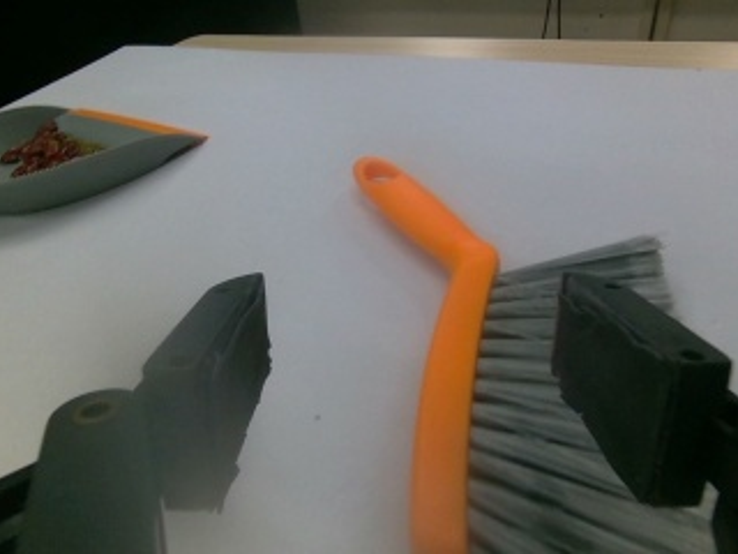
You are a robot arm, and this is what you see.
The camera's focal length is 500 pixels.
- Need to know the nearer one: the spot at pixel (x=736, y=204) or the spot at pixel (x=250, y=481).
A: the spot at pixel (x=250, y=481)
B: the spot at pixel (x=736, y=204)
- A: the spot at pixel (x=250, y=481)
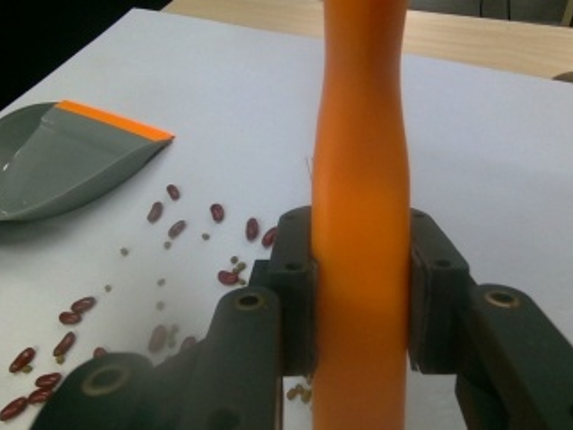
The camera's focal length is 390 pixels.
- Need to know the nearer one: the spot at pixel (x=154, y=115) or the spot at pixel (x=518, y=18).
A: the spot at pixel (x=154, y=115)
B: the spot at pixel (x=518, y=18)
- A: the spot at pixel (x=154, y=115)
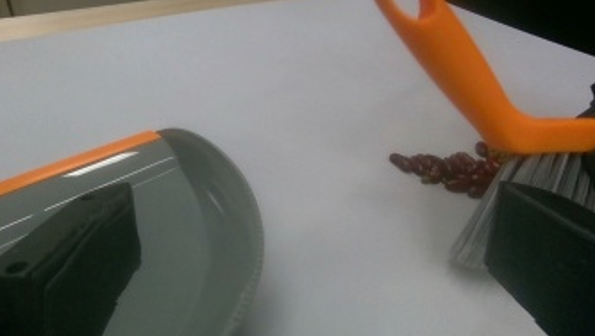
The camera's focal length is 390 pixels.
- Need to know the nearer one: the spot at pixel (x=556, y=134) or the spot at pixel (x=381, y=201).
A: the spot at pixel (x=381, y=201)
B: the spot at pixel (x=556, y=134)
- B: the spot at pixel (x=556, y=134)
